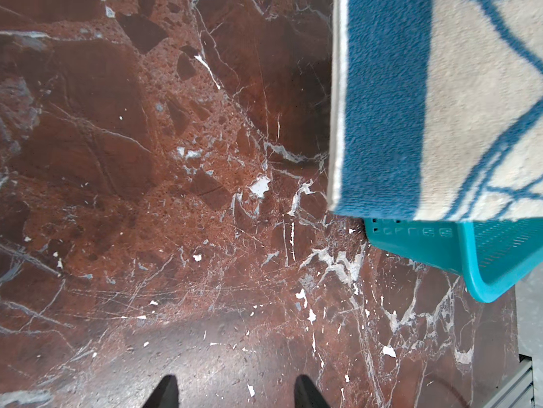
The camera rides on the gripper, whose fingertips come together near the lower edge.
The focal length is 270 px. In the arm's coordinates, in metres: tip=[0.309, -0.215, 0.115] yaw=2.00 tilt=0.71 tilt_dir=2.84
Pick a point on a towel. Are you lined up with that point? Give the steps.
Towel: pixel (475, 92)
Going straight down, the gripper lands at: (157, 323)
Offset right in the image ≈ 0.137 m
Offset up in the image ≈ 0.126 m
Image right, in the arm's axes = (cos(yaw), sin(yaw)) = (cos(2.00), sin(2.00)) = (-0.416, 0.909)
Image up, in the arm's axes = (-sin(yaw), cos(yaw)) = (-0.909, -0.416)
Move = offset right · image right + offset up · image up = 0.137 · (-0.416, 0.909) + 0.126 · (-0.909, -0.416) = (-0.172, 0.072) m
New position = tip + move = (0.309, -0.215) + (-0.172, 0.072) = (0.137, -0.143) m
Distance to move = √((-0.172)² + 0.072²) = 0.186 m
Lined up (within 0.02 m)? 0.186 ≥ 0.02, so no
